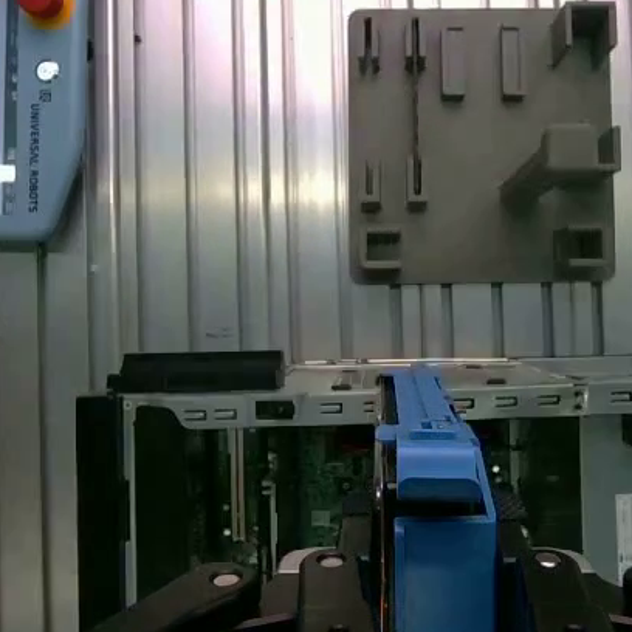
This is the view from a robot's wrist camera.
Does the grey moulded fixture tray have a width larger than 10 inches? (yes/no) Answer: no
From the grey moulded fixture tray at (x=477, y=138), how far is the ribbed aluminium table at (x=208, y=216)? Answer: Best guess: 9 inches.
Guess how far the ribbed aluminium table is from the lens. Answer: I'd estimate 19 inches.
